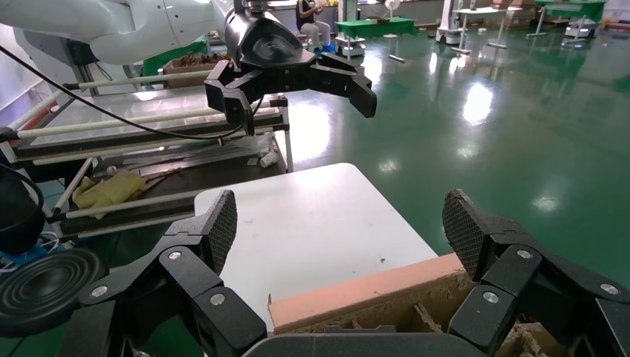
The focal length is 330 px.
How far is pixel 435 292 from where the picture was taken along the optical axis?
1.457ft

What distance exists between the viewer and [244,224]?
0.799 m

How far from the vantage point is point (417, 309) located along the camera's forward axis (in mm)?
432
